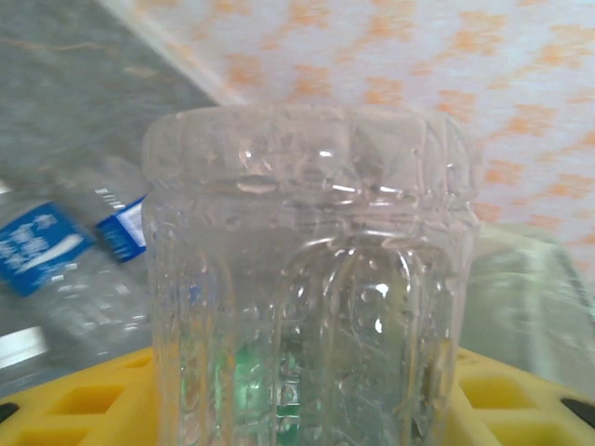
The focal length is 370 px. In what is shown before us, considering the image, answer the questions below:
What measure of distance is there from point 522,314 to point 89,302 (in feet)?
1.001

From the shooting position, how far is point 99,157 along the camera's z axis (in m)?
0.365

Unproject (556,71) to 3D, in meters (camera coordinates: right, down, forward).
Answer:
(0.297, -0.172, 0.408)

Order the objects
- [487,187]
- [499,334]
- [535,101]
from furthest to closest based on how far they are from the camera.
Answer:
[487,187] → [535,101] → [499,334]

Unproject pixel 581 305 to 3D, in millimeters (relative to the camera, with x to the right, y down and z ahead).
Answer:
(315, 89, 395)

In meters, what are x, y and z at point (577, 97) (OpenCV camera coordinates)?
(0.334, -0.149, 0.425)

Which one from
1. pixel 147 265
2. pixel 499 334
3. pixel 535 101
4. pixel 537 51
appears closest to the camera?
pixel 499 334

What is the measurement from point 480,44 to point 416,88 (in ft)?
0.273

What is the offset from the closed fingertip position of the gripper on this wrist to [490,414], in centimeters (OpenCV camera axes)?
(3.1, -0.4, -3.5)

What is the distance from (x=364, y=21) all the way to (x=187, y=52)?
23.7 cm

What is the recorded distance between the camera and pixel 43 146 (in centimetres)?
33.4

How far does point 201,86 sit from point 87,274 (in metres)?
0.313

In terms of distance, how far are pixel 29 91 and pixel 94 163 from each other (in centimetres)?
8.4

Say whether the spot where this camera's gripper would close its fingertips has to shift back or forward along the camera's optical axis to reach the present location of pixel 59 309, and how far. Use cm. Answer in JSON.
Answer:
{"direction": "forward", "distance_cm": 17.4}

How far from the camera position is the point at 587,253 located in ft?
2.064

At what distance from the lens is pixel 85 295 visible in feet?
0.888

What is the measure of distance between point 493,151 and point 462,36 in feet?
0.588

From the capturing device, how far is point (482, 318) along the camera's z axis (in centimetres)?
24.7

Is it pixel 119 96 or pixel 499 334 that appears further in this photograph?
pixel 119 96

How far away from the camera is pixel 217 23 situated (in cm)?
45.3

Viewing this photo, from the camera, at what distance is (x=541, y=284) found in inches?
9.98

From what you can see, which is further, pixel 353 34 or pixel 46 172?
pixel 353 34

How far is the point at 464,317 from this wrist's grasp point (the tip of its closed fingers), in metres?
0.211

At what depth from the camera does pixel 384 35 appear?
0.421 metres

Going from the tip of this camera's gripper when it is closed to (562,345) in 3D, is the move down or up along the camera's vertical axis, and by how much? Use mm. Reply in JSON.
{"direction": "down", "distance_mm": 103}

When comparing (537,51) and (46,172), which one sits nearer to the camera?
(46,172)

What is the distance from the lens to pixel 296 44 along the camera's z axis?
0.452 meters
